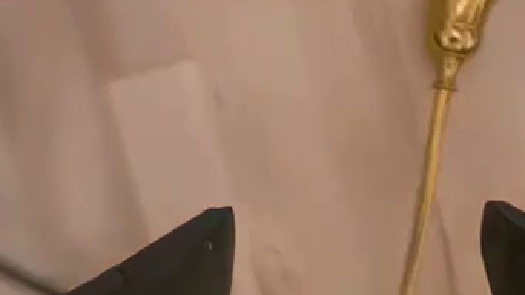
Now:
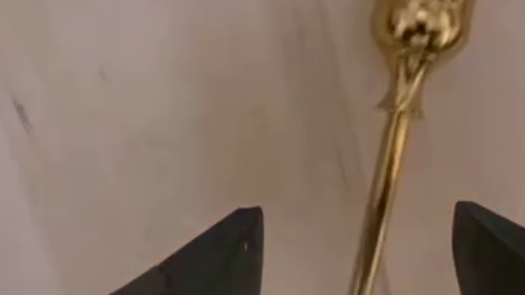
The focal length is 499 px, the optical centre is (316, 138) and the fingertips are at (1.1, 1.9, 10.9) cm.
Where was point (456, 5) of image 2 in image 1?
[474, 27]
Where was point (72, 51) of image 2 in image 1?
[247, 62]
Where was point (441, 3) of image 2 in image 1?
[465, 26]
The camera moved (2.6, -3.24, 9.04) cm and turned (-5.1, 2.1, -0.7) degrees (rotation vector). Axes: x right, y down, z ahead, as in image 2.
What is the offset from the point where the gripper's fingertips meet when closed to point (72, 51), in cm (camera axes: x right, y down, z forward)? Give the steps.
Match in image 1: (247, 62)
Lens distortion: small
Corrected for the turn = (247, 62) rotated by (5.1, -2.1, 0.7) degrees = (228, 14)
Shift in x = 228 - 72 = 156 px
Pixels from centre = 228 - 316 = -88 px
Depth = (focal length * move right - pixels from centre * move ahead) / shift = (499 * 2.6 - (-88) * 9.04) / 156 = (1297.4 - (-795.52)) / 156 = 2092.92 / 156 = 13.4 cm
Right of the camera = (x - centre x) * depth / focal length = (72 - 316) * 13.4 / 499 = -6.6 cm
Down from the camera = (y - centre y) * depth / focal length = (51 - 138) * 13.4 / 499 = -2.3 cm
From the fingertips = (right, down, depth) - fingertips = (-6.6, -2.3, 13.4) - (1.1, 1.9, 10.9) = (-7.7, -4.2, 2.5) cm
Is that point where the fingertips would close? no
